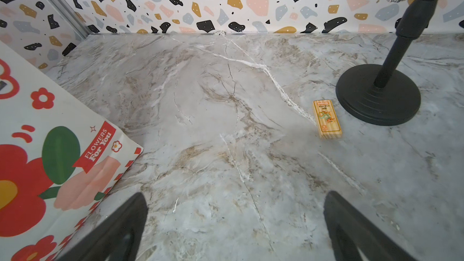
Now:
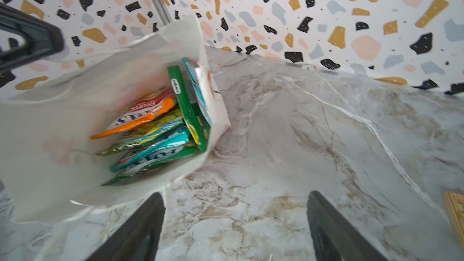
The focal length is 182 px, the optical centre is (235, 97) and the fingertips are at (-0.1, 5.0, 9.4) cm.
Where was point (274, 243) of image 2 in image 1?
[180, 189]
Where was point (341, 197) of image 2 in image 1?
[239, 132]
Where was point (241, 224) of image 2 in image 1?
[149, 184]
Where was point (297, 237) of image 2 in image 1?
[201, 176]
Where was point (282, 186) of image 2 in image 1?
[190, 139]
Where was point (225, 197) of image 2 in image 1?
[134, 166]
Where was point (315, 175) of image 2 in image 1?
[219, 121]
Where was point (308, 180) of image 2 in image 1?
[212, 127]
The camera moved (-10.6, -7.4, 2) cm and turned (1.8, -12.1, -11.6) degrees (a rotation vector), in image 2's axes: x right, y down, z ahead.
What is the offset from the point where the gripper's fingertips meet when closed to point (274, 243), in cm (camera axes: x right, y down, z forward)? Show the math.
Same point in image 1: (180, 189)
Lens distortion: small
With the camera's turn undone = (180, 189) rotated by (-1.8, 12.1, 11.6) degrees = (202, 183)
Disparity in x = 202 − 274 = -72 px
Pixels from centre = 202 − 235 = -33 px
Depth = (focal length × move right − pixels from centre × move ahead) / disparity = (182 × (-10.6) − (-33) × 2) / (-72) = (-1929.2 − (-66)) / (-72) = -1863.2 / (-72) = 25.9 cm
Right of the camera ≈ 5.5 cm
Down from the camera ≈ 19.5 cm
From the fingertips = (right, down, depth) − fingertips = (5.5, 19.5, 25.9) − (-0.1, 5.0, 9.4) = (5.6, 14.5, 16.5) cm
Between the fingers? no
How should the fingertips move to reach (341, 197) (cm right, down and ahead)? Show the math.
Same point in image 1: (239, 132)
Lens distortion: small
With the camera's turn undone = (239, 132) rotated by (-1.8, 12.1, 11.6) degrees = (270, 143)
Disparity in x = 270 − 341 = -71 px
Pixels from centre = 270 − 235 = 35 px
Depth = (focal length × move right − pixels from centre × move ahead) / disparity = (182 × (-10.6) − 35 × 2) / (-71) = (-1929.2 − 70) / (-71) = -1999.2 / (-71) = 28.2 cm
Right of the camera ≈ 16.4 cm
Down from the camera ≈ 14.5 cm
From the fingertips = (right, down, depth) − fingertips = (16.4, 14.5, 28.2) − (-0.1, 5.0, 9.4) = (16.5, 9.5, 18.8) cm
Between the fingers? no
